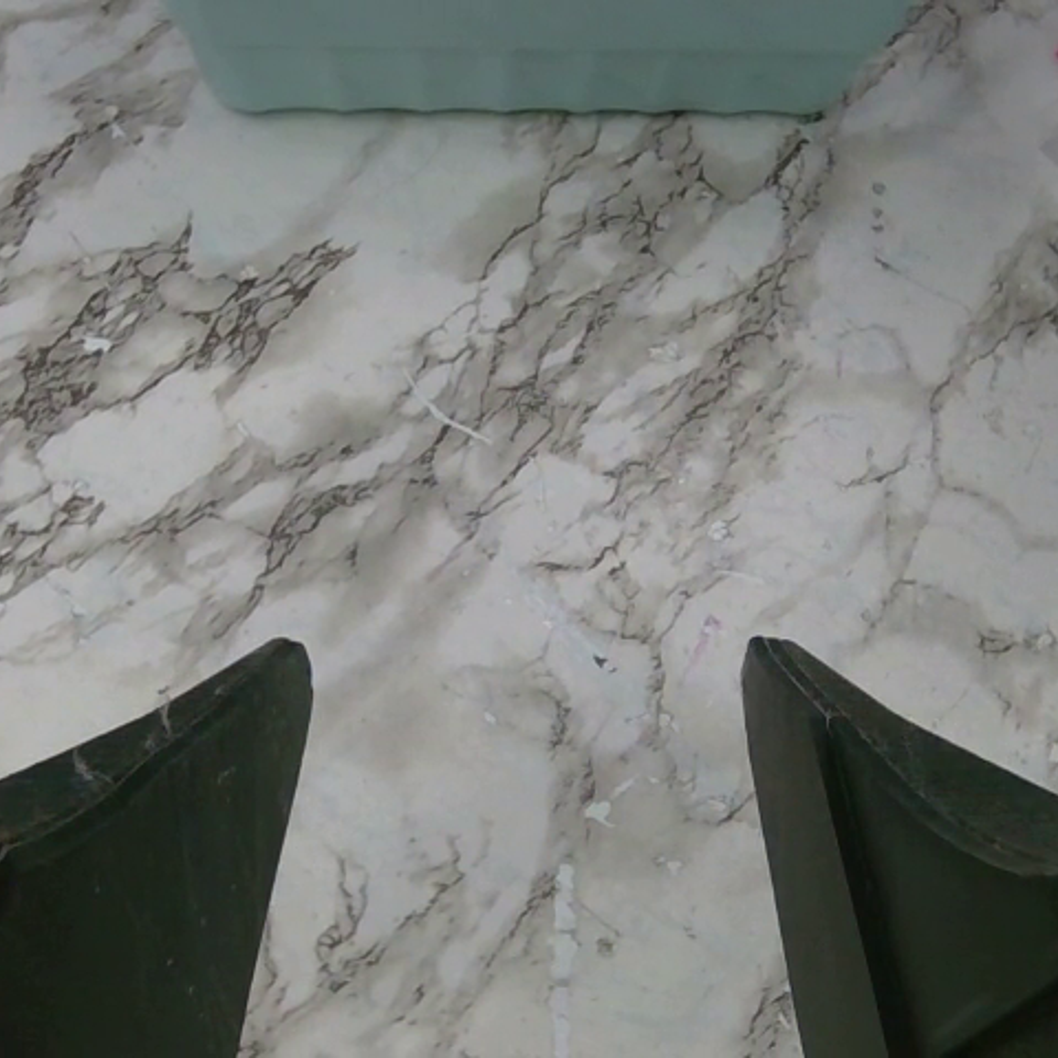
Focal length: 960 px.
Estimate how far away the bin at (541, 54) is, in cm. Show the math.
Actual size ≈ 23.7 cm
Edges: (197, 58), (869, 58)
Apparent size = 869 − 197 = 672 px
Depth = focal length × actual size ÷ apparent size = 960 × 23.7 ÷ 672 = 33.9 cm
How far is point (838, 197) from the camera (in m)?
0.376
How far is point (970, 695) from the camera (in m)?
0.319
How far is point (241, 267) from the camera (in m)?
0.330
